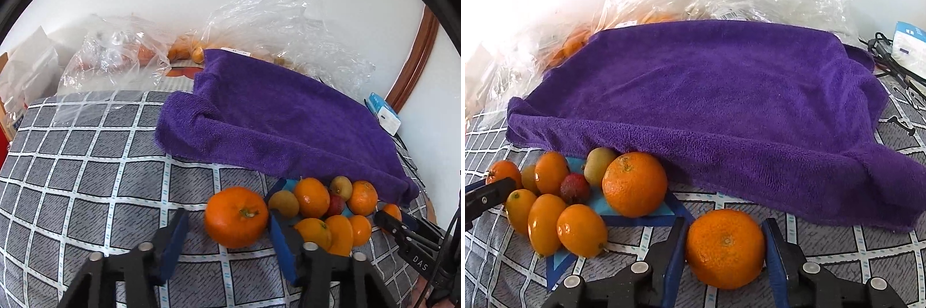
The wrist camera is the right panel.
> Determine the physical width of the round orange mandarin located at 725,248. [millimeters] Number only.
34
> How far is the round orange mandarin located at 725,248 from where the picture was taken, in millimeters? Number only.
90
